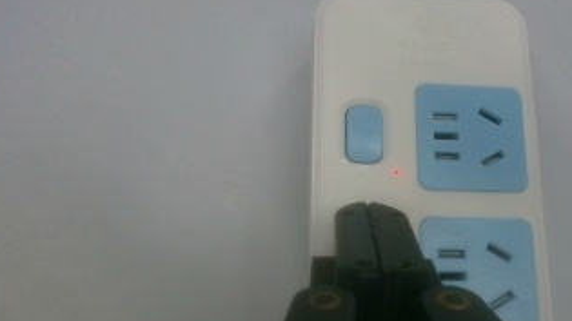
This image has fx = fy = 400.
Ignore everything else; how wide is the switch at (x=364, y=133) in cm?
1.1 centimetres
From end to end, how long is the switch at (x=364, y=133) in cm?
1.8 centimetres
